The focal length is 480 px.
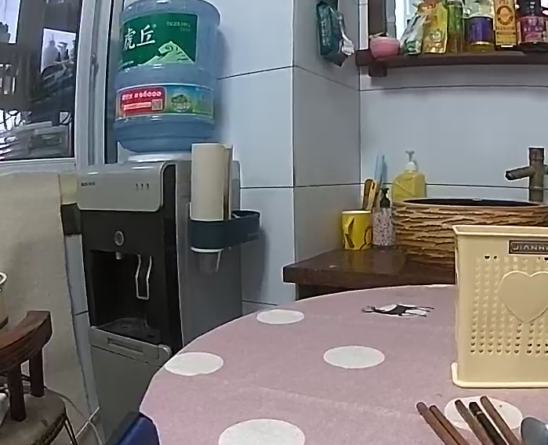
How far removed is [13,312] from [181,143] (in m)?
0.569

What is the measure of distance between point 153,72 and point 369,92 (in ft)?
2.279

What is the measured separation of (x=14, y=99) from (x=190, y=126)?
1.665 ft

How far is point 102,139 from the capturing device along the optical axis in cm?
128.5

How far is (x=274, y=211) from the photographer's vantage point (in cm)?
119.7

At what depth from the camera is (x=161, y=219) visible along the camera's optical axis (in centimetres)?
101.5

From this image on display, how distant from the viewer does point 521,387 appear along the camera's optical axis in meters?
0.402

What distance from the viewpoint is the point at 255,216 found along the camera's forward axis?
44.97 inches

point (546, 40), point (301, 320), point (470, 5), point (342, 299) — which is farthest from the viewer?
point (470, 5)

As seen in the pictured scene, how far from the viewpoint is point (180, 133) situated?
3.681ft

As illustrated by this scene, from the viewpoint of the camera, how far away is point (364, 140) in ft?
4.835

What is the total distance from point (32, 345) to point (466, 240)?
1.890 ft

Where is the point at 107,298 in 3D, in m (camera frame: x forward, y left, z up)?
(1.173, 0.432, -0.184)

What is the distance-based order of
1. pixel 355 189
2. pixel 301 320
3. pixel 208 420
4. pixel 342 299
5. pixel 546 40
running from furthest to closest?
pixel 355 189
pixel 546 40
pixel 342 299
pixel 301 320
pixel 208 420

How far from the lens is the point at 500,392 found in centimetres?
40.3

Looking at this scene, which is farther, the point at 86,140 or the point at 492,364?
the point at 86,140

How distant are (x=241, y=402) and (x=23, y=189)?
35.49 inches

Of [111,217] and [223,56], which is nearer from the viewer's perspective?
[111,217]

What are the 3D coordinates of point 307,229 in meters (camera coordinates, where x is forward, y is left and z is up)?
(1.222, -0.085, -0.019)

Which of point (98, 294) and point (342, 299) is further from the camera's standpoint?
point (98, 294)

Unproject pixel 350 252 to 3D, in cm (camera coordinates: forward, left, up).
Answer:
(127.3, -20.5, -8.0)

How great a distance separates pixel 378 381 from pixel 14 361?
46.9cm

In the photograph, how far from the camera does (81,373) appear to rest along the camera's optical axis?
119.0 cm
